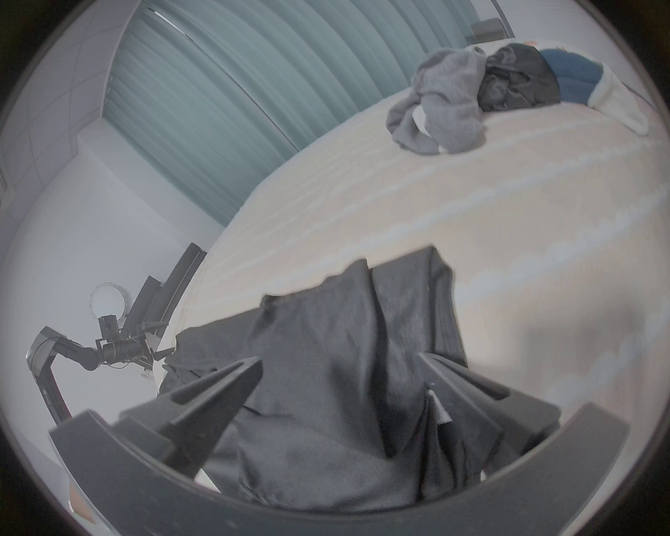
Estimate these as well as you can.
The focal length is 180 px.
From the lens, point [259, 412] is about 5.4 inches away.
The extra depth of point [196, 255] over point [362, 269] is 69.7 inches.
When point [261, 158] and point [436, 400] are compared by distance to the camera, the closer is point [436, 400].
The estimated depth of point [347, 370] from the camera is 4.6 inches.
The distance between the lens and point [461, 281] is 4.3 inches.
